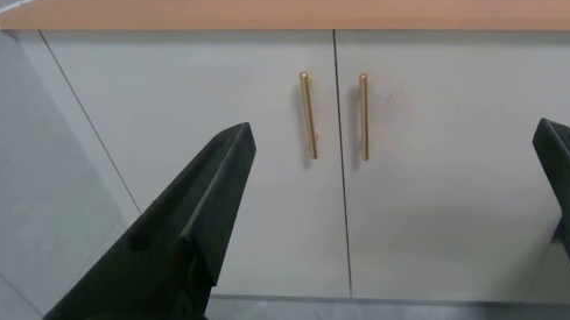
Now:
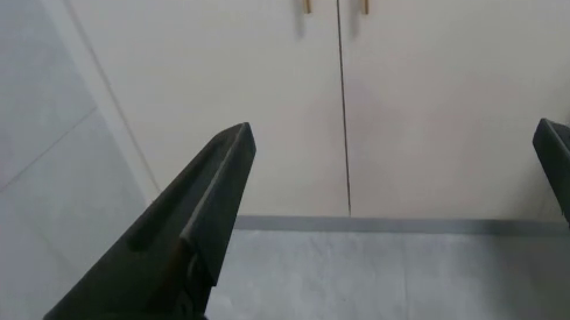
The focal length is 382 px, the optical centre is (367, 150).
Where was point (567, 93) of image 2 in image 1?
[549, 209]
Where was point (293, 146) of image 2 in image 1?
[299, 244]
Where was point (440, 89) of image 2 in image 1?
[433, 205]
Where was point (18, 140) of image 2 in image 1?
[57, 270]
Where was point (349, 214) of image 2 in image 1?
[349, 295]
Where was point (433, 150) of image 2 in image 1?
[427, 249]
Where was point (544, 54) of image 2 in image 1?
[528, 181]
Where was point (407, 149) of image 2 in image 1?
[403, 248]
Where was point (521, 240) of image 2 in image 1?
[510, 312]
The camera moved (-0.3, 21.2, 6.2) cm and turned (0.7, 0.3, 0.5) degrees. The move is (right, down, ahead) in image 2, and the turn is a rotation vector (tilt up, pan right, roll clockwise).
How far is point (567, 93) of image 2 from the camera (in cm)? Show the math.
In image 1: (549, 209)
Lens distortion: small
With the camera's turn undone = (549, 209) rotated by (-0.7, -0.3, -0.5) degrees = (547, 212)
Parallax in y = 212 - 93 = 119 px
Pixels from centre = 212 - 150 = 62 px
Depth = (focal length × move down - pixels from centre × move ahead) / parallax = (382 × 21.2 - 62 × 6.2) / 119 = (8098.4 - 384.4) / 119 = 7714 / 119 = 64.8 cm
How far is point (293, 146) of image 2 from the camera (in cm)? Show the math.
In image 1: (299, 244)
Lens distortion: small
With the camera's turn undone = (299, 244) rotated by (-0.7, -0.3, -0.5) degrees = (298, 250)
Parallax in y = 250 - 146 = 104 px
Pixels from centre = 250 - 150 = 100 px
Depth = (focal length × move down - pixels from centre × move ahead) / parallax = (382 × 21.2 - 100 × 6.2) / 104 = (8098.4 - 620) / 104 = 7478.4 / 104 = 71.9 cm
